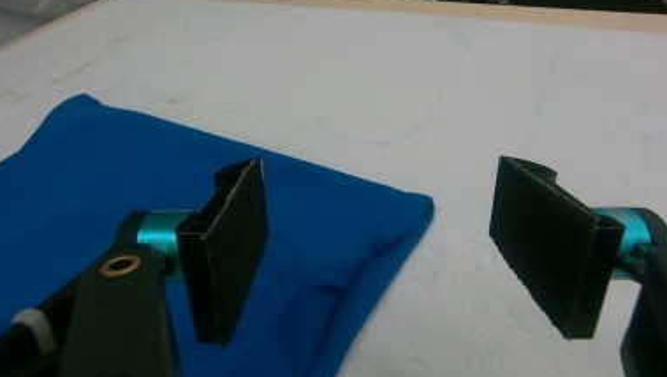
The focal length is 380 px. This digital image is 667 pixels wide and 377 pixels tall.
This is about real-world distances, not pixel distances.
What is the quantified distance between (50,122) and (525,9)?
0.455m

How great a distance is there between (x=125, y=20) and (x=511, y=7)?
50.0 centimetres

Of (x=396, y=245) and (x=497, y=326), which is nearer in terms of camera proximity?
(x=497, y=326)

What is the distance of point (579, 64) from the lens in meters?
0.288

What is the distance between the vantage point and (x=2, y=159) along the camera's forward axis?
338mm

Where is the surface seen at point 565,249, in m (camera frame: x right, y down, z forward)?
(0.048, 0.013, 0.078)

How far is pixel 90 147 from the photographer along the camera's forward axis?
0.318 m

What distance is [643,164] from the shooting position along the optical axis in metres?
0.214

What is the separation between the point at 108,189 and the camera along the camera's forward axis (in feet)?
0.909

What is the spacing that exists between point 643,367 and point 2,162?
1.409 feet

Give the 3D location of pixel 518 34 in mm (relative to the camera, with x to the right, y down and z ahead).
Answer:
(164, -136, 333)

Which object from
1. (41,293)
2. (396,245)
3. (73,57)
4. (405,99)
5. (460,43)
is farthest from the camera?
(73,57)

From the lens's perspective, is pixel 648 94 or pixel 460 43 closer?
pixel 648 94

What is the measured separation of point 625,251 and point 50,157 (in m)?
0.382

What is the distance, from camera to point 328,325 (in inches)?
6.99

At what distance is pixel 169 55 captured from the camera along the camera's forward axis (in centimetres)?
42.9

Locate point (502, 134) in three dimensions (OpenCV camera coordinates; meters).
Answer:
(0.112, -0.036, 0.250)

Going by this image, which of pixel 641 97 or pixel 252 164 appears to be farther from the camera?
pixel 641 97

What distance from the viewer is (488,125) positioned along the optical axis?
10.15 inches

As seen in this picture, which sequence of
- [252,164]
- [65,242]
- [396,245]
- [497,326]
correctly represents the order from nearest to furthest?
[252,164] → [497,326] → [396,245] → [65,242]

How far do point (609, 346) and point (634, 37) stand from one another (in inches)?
10.59

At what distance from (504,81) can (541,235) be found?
0.787 feet

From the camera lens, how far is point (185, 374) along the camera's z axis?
0.174 meters
